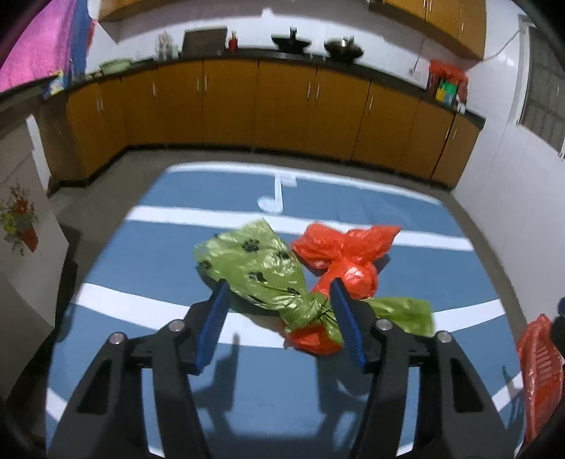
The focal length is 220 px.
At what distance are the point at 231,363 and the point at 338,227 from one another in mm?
206

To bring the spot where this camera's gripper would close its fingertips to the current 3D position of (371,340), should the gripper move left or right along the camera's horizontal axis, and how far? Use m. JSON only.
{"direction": "right", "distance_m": 0.034}

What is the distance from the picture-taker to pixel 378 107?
1.244 m

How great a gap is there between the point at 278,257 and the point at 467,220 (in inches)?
76.75

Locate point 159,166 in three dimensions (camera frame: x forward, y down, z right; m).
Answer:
(1.380, -0.479, -0.910)

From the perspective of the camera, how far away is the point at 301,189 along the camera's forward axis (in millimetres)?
332

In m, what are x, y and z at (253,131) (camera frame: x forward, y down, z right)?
(1.448, -0.714, -0.207)

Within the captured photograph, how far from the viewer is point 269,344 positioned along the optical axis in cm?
15.8

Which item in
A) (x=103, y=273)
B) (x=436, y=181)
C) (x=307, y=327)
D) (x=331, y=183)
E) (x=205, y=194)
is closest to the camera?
(x=307, y=327)

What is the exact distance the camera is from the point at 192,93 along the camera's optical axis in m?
1.225

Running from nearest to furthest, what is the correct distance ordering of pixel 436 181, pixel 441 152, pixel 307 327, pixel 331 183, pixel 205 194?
1. pixel 307 327
2. pixel 205 194
3. pixel 331 183
4. pixel 441 152
5. pixel 436 181

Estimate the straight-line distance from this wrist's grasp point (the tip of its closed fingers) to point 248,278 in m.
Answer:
0.052

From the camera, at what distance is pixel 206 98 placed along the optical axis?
1.264 m

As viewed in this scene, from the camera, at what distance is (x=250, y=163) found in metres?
1.477

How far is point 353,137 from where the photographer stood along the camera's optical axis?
1.427 meters

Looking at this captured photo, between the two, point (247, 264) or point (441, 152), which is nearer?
point (247, 264)

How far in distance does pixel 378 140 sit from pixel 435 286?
1514 mm

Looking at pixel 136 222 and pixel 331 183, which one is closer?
pixel 136 222

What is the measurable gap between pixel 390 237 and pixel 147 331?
24.4 cm

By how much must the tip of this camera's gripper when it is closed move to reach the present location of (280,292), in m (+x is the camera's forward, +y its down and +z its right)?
(0.032, 0.013, -0.001)

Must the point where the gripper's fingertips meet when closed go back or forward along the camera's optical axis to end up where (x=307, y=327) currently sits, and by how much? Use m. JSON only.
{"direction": "forward", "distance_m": 0.020}

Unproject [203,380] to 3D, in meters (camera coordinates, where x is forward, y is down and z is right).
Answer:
(0.127, 0.113, -0.059)

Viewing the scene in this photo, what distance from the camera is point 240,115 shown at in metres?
1.359

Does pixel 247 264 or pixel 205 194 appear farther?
pixel 205 194

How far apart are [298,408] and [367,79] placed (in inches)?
63.96

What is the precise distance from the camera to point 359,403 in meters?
0.122

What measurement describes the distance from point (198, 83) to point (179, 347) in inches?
64.59
